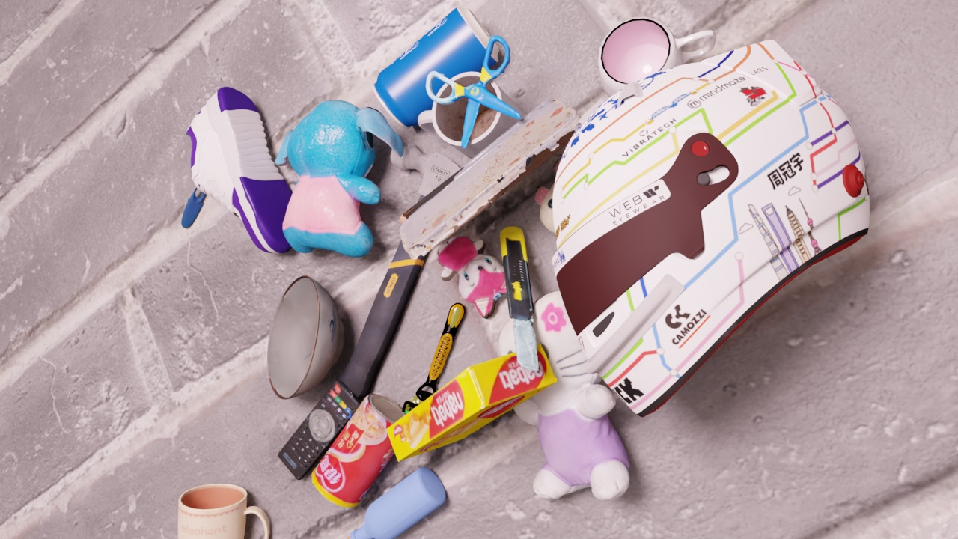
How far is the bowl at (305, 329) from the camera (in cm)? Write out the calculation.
Opposite edges: (320, 284), (282, 398)
Actual span across the line of sight ~ 14.9 cm
Span in pixels = sqrt((320 - 282)**2 + (398 - 284)**2) = 120 px
Focal length ~ 690 px
Depth = focal length * actual span / span in pixels = 690 * 14.9 / 120 = 85.7 cm
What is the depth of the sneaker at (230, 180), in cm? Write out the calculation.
Opposite edges: (222, 87), (286, 252)
Actual span across the line of sight ~ 23.9 cm
Span in pixels = sqrt((286 - 222)**2 + (252 - 87)**2) = 177 px
Depth = focal length * actual span / span in pixels = 690 * 23.9 / 177 = 93.2 cm
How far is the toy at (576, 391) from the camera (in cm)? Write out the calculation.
Opposite edges: (552, 292), (603, 500)
Actual span across the line of sight ~ 22.1 cm
Span in pixels = sqrt((603 - 552)**2 + (500 - 292)**2) = 214 px
Depth = focal length * actual span / span in pixels = 690 * 22.1 / 214 = 71.3 cm
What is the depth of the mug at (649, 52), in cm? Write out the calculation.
Opposite edges: (600, 81), (714, 32)
Actual span across the line of sight ~ 13.2 cm
Span in pixels = sqrt((714 - 600)**2 + (81 - 32)**2) = 124 px
Depth = focal length * actual span / span in pixels = 690 * 13.2 / 124 = 73.5 cm
